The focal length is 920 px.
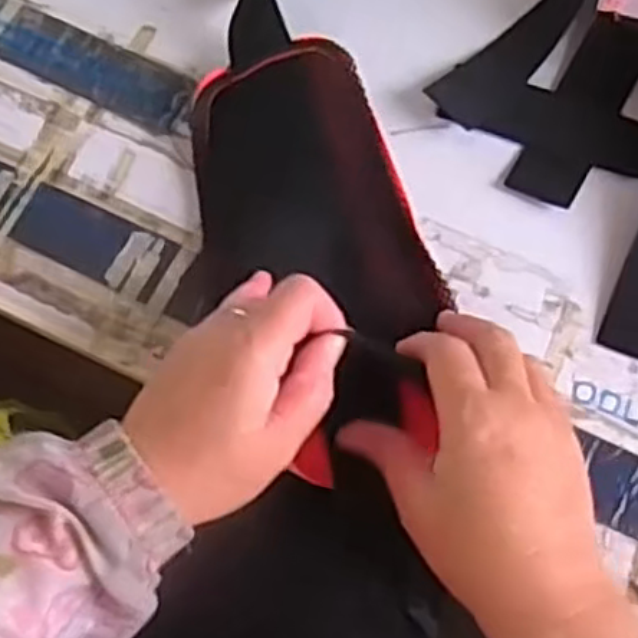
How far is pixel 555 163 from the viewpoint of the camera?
1.668ft

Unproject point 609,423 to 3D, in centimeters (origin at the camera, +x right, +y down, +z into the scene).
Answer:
(14.7, 5.2, 46.4)

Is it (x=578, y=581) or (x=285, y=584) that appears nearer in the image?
(x=578, y=581)

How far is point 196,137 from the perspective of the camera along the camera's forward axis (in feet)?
1.699

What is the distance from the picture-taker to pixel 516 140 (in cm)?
51.4

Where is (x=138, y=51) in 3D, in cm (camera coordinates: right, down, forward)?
(-10.8, -16.1, 55.1)

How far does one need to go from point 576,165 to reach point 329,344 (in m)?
0.196

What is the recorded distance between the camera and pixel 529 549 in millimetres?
355

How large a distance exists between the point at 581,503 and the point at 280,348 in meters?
0.142

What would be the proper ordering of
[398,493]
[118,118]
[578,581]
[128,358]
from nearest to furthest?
1. [578,581]
2. [398,493]
3. [128,358]
4. [118,118]

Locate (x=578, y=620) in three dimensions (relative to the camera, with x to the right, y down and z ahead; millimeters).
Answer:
(97, 112, 346)

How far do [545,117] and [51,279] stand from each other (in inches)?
11.34

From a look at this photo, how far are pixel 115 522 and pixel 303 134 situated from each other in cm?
23.5

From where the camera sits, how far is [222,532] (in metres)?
0.491

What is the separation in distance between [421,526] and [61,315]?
9.01 inches

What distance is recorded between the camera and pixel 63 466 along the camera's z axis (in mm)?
358

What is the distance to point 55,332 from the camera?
0.491m

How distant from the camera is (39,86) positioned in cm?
54.5

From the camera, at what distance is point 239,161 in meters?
0.504

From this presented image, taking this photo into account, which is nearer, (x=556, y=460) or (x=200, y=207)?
(x=556, y=460)

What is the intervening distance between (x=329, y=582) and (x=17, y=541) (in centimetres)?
19.2

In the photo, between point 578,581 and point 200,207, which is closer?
point 578,581

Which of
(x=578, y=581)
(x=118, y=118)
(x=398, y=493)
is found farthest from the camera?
(x=118, y=118)
